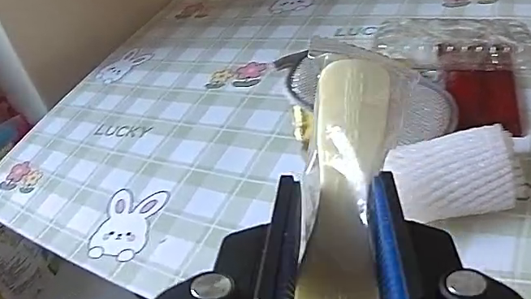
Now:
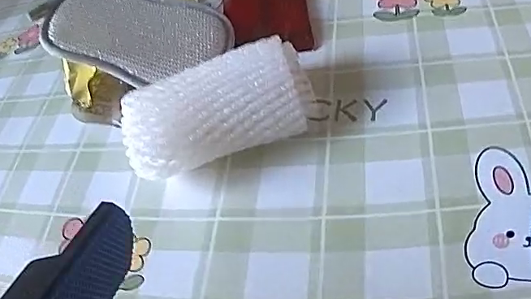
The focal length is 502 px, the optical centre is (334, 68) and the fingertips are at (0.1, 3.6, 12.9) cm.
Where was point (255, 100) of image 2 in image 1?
[479, 178]
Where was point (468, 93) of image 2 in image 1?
out of view
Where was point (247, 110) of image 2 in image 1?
[471, 185]
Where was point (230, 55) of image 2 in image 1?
[460, 135]
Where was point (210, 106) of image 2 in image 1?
[442, 178]
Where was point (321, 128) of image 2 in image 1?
[523, 207]
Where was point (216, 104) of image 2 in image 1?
[447, 177]
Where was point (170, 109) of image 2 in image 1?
[408, 175]
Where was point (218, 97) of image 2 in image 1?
[449, 171]
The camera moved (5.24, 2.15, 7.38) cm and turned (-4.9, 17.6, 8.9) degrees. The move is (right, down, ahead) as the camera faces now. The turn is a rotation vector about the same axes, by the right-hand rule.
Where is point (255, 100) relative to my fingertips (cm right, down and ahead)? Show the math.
In image 1: (479, 178)
Lens distortion: too large to triangulate
Depth ≈ 30.9 cm
Right of the camera = (x − centre x) × depth / focal length = (255 − 334) × 30.9 / 502 = -4.9 cm
Down from the camera = (y − centre y) × depth / focal length = (100 − 68) × 30.9 / 502 = 2.0 cm
Offset = (right, down, depth) − fingertips = (-4.9, 2.0, 30.9) − (0.1, 3.6, 12.9) = (-5.0, -1.6, 18.0) cm
If I closed now, would that point be between the fingertips? no
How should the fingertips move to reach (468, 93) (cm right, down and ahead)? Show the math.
In image 1: out of view, so can't triangulate
Depth ≈ 33.9 cm
Right of the camera ≈ 9.4 cm
Down from the camera ≈ 1.8 cm
Offset = (right, down, depth) − fingertips = (9.4, 1.8, 33.9) − (0.1, 3.6, 12.9) = (9.3, -1.8, 21.0) cm
If I closed now, would that point be between the fingertips? no
